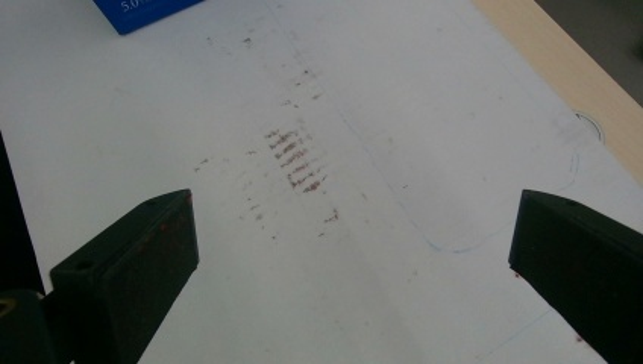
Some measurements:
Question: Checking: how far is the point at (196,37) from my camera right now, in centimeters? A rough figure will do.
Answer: Approximately 36 cm.

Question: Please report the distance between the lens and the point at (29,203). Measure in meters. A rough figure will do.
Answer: Approximately 0.30 m.

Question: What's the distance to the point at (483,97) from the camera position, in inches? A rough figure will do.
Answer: Approximately 13 in.

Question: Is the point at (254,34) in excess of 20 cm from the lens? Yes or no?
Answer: Yes.

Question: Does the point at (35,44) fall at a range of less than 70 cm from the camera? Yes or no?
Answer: Yes.

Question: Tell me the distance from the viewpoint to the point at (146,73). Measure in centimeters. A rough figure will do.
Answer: Approximately 34 cm.

